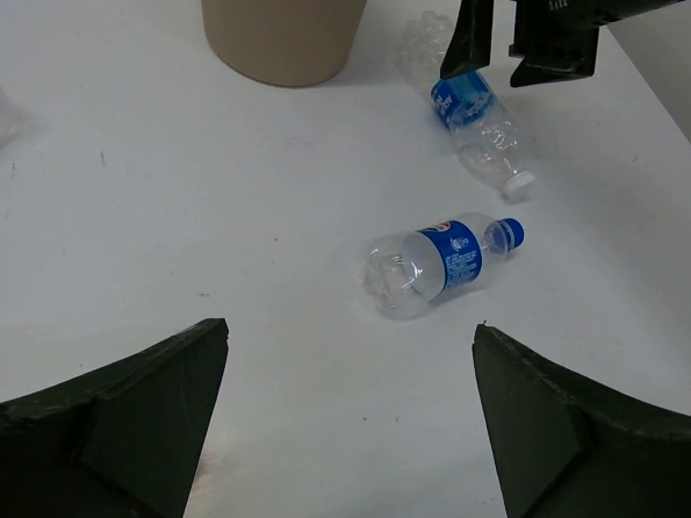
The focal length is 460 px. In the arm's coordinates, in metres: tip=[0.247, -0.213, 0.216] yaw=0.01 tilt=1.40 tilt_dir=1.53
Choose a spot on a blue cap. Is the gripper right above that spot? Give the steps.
Blue cap: pixel (513, 231)
Spot straight below the gripper: (273, 442)
Error right in the picture ≈ 0.194 m
Error up in the picture ≈ 0.191 m
Picture right, in the arm's axes = (cos(yaw), sin(yaw)) = (cos(0.01), sin(0.01)) = (1.000, 0.010)
Picture up, in the arm's axes = (-sin(yaw), cos(yaw)) = (-0.010, 1.000)
Move = error right × picture right + error up × picture up = 0.194 × (1.000, 0.010) + 0.191 × (-0.010, 1.000) = (0.192, 0.193) m
Goal = tip + move = (0.247, -0.213) + (0.192, 0.193) = (0.439, -0.020) m
Length of the move = √(0.192² + 0.193²) = 0.272 m
Lined up (within 0.02 m)? 0.272 ≥ 0.02, so no
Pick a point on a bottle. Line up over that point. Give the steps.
Bottle: pixel (486, 134)
Spot straight below the gripper: (273, 442)
Error right in the picture ≈ 0.185 m
Error up in the picture ≈ 0.321 m
Picture right, in the arm's axes = (cos(yaw), sin(yaw)) = (cos(0.01), sin(0.01)) = (1.000, 0.010)
Picture up, in the arm's axes = (-sin(yaw), cos(yaw)) = (-0.010, 1.000)
Move = error right × picture right + error up × picture up = 0.185 × (1.000, 0.010) + 0.321 × (-0.010, 1.000) = (0.182, 0.323) m
Goal = tip + move = (0.247, -0.213) + (0.182, 0.323) = (0.429, 0.110) m
Length of the move = √(0.182² + 0.323²) = 0.371 m
Already lined up (within 0.02 m)? 0.371 ≥ 0.02, so no
